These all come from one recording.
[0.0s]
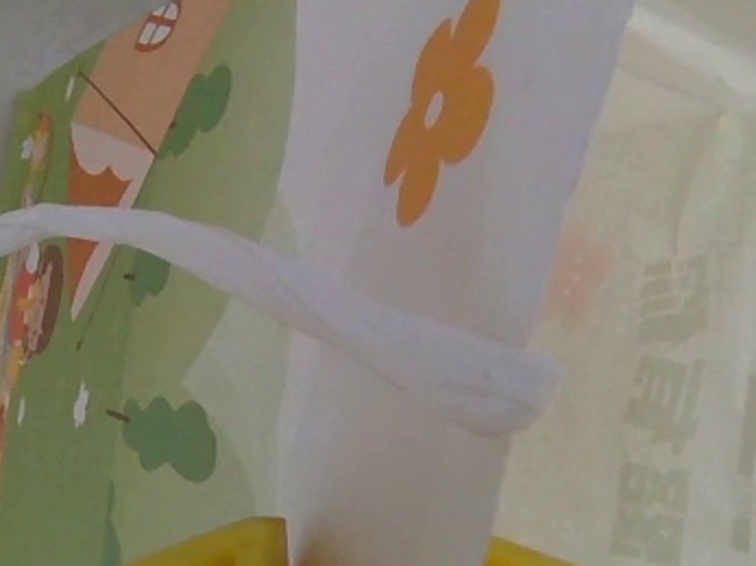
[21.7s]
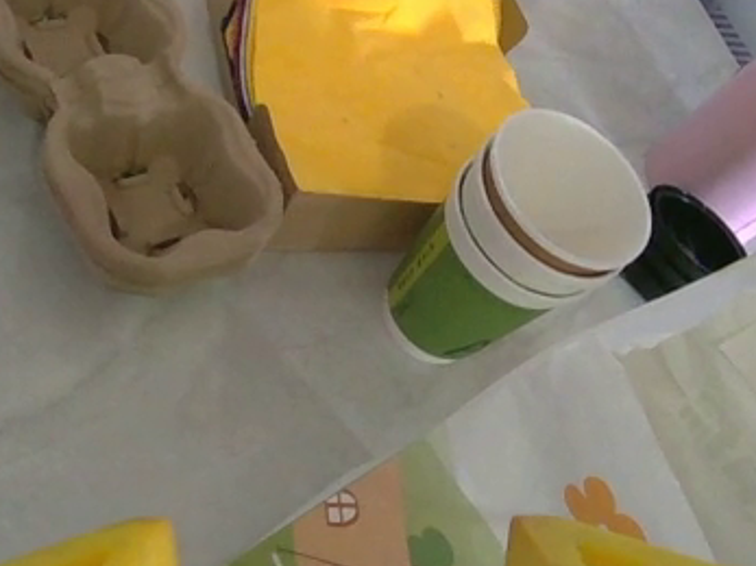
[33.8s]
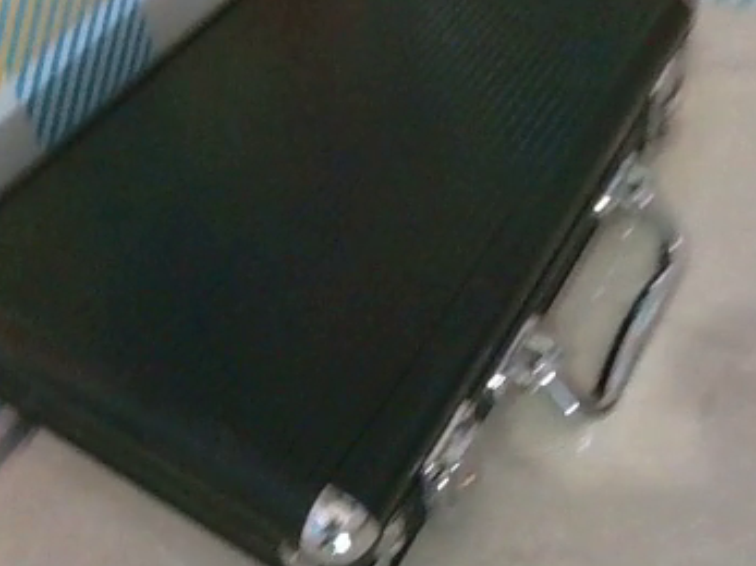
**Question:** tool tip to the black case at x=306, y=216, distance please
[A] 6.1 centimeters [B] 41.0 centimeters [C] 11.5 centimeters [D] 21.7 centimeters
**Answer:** D

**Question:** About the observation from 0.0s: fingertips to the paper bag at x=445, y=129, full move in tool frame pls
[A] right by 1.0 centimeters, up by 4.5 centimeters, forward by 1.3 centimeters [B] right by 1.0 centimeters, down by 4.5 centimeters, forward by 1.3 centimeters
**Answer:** A

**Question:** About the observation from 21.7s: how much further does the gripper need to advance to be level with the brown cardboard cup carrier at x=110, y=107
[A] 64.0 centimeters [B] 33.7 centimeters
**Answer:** B

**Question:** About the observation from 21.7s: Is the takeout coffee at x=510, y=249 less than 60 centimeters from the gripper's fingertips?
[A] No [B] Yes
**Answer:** B

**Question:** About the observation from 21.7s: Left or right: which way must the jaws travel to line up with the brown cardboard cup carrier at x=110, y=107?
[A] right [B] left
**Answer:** B

